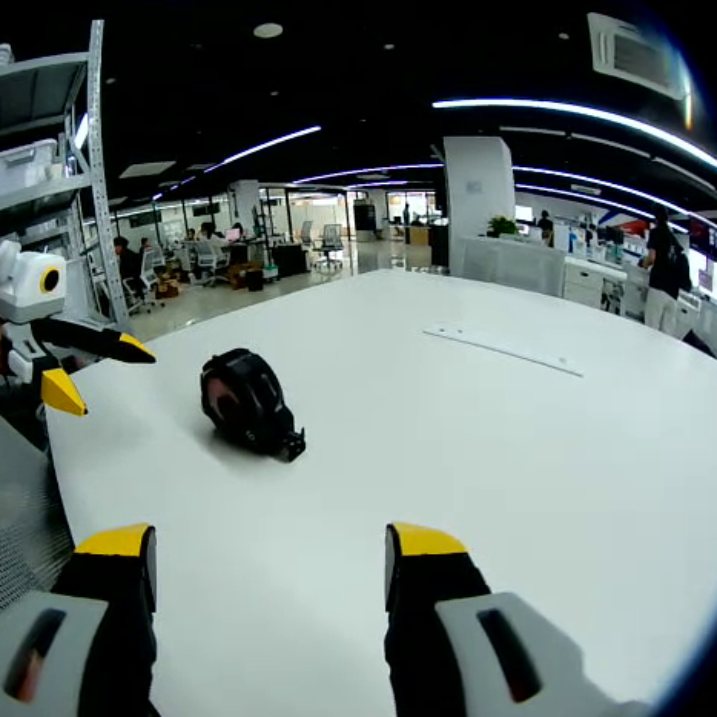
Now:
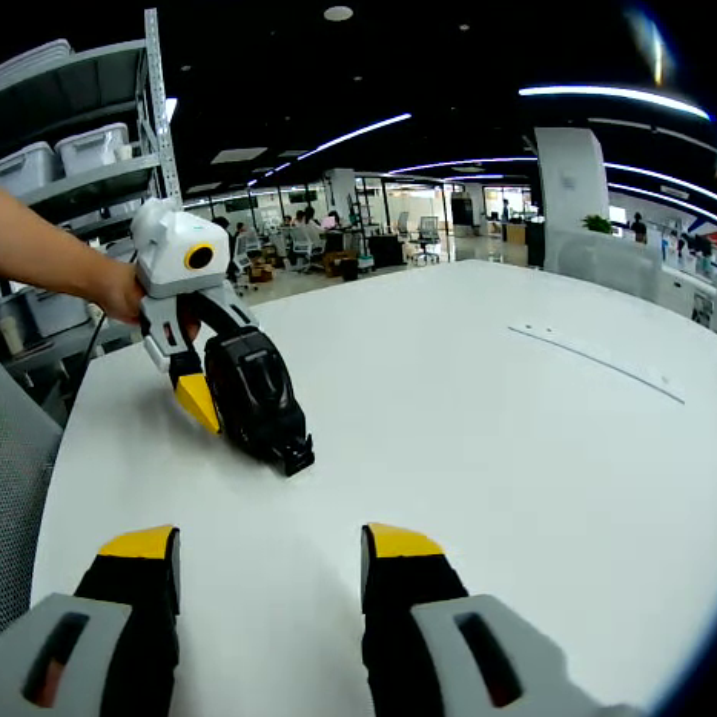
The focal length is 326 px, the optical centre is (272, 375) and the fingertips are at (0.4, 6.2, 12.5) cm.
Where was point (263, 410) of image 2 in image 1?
[264, 413]
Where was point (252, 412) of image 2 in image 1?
[257, 415]
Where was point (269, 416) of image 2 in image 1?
[267, 418]
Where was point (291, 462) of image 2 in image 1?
[291, 451]
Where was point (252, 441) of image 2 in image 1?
[258, 439]
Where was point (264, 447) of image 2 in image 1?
[268, 442]
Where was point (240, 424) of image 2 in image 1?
[246, 426]
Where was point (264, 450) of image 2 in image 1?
[268, 444]
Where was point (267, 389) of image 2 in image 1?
[271, 396]
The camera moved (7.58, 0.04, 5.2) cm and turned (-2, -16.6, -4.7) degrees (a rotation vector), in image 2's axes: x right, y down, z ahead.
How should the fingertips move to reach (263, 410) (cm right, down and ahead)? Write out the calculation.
Match in image 1: (264, 413)
Lens distortion: small
Without the rotation = (264, 413) rotated by (2, 16.6, 4.7) degrees = (358, 406)
Shift in x = 358 - 263 = 95 px
Pixels from centre = 358 - 272 = 86 px
Depth = (focal length · move right - pixels from centre · move ahead) / shift = (326 · 7.58 - 86 · 5.2) / 95 = (2471.08 - 447.2) / 95 = 2023.88 / 95 = 21.3 cm
Right of the camera = (x - centre x) · depth / focal length = (263 - 272) · 21.3 / 326 = -0.6 cm
Down from the camera = (y - centre y) · depth / focal length = (410 - 375) · 21.3 / 326 = 2.3 cm
From the fingertips = (right, down, depth) - fingertips = (-0.6, 2.3, 21.3) - (0.4, 6.2, 12.5) = (-1.0, -3.9, 8.8) cm
If I closed now, would that point be between the fingertips? no
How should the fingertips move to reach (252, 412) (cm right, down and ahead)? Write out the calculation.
Match in image 1: (257, 415)
Lens distortion: small
Without the rotation = (257, 415) rotated by (2, 16.6, 4.7) degrees = (350, 407)
Shift in x = 350 - 252 = 98 px
Pixels from centre = 350 - 272 = 78 px
Depth = (focal length · move right - pixels from centre · move ahead) / shift = (326 · 7.58 - 78 · 5.2) / 98 = (2471.08 - 405.6) / 98 = 2065.48 / 98 = 21.1 cm
Right of the camera = (x - centre x) · depth / focal length = (252 - 272) · 21.1 / 326 = -1.3 cm
Down from the camera = (y - centre y) · depth / focal length = (412 - 375) · 21.1 / 326 = 2.4 cm
From the fingertips = (right, down, depth) - fingertips = (-1.3, 2.4, 21.1) - (0.4, 6.2, 12.5) = (-1.7, -3.8, 8.6) cm
If I closed now, would that point be between the fingertips? no
